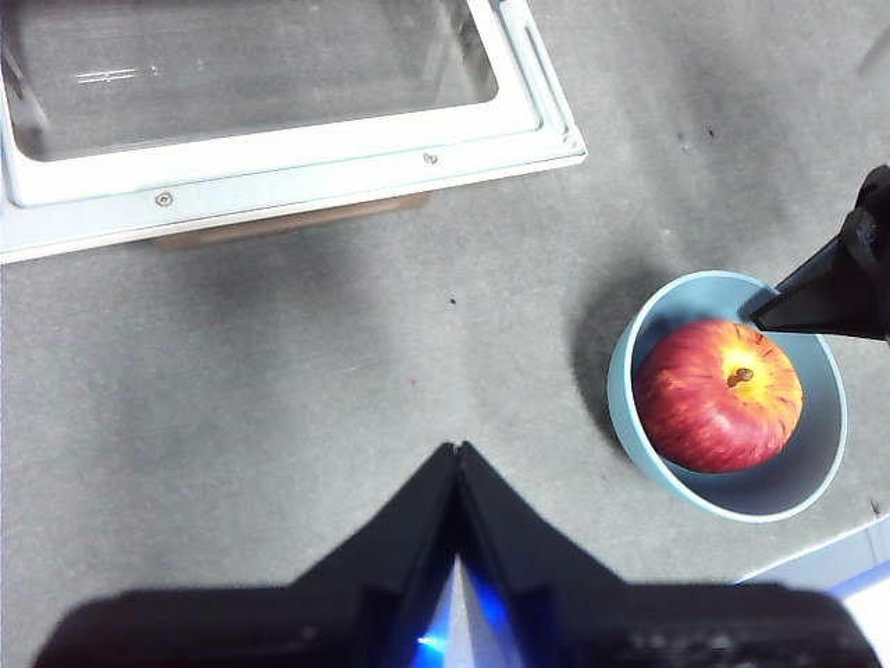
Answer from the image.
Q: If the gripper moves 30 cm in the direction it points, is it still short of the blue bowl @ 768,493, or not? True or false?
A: false
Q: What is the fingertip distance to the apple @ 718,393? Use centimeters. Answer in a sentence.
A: The gap from the gripper tips to the apple @ 718,393 is around 20.9 cm.
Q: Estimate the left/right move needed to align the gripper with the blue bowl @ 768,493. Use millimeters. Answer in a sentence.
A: The side offset from the fingertips to the blue bowl @ 768,493 works out to 151 mm to the right.
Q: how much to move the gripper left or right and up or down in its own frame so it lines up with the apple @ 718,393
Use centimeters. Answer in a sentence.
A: To center the apple @ 718,393 on the tool axis, the gripper moves 12.1 cm to the right and 5.7 cm down.
